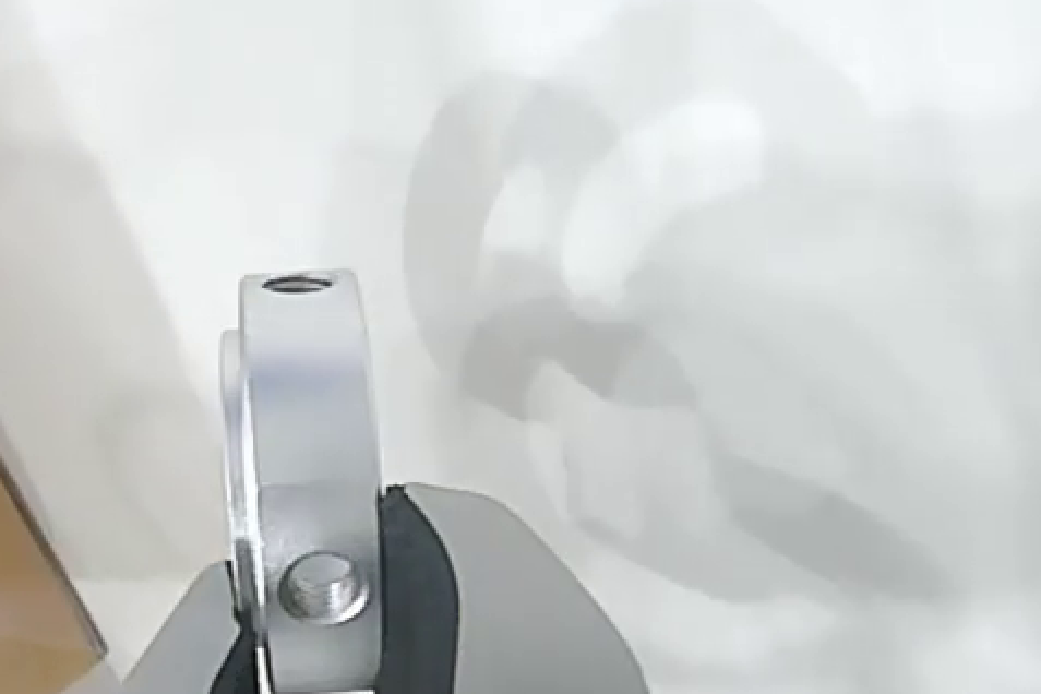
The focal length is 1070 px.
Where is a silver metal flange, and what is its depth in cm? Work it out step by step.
Location: (291, 369)
Endpoints: (292, 274), (315, 692)
Apparent span = √((315 − 292)² + (692 − 274)²) = 419 px
Real span ≈ 4.6 cm
Depth = focal length × real span / apparent span = 1070 × 4.6 / 419 = 11.7 cm
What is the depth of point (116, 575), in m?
0.303
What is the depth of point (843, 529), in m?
0.140
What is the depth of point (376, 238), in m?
0.170
